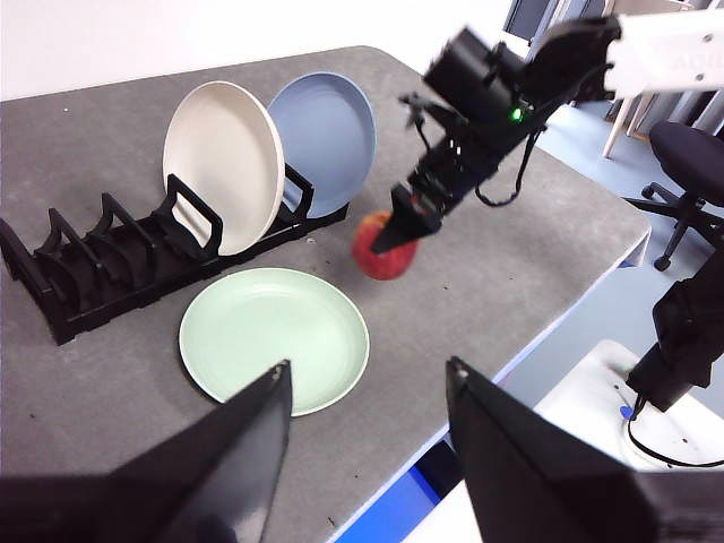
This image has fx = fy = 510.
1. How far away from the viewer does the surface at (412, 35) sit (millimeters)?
The camera is 1346 millimeters from the surface at (412, 35).
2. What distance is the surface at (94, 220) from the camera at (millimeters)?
Roughly 647 millimeters from the viewpoint.
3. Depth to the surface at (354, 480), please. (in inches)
Roughly 19 inches from the viewpoint.
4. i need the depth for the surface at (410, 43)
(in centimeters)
Depth: 136 centimeters.
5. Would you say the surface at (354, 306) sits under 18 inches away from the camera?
no
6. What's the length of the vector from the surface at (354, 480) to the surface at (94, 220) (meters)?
About 0.45 meters apart.
